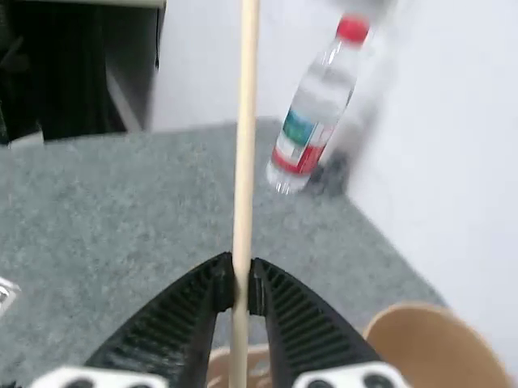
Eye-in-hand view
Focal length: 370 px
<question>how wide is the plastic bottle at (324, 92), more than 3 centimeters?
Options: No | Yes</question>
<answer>Yes</answer>
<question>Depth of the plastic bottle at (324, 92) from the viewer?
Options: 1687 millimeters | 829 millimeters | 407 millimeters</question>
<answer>407 millimeters</answer>
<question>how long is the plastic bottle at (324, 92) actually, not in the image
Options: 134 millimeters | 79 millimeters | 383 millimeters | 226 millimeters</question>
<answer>226 millimeters</answer>
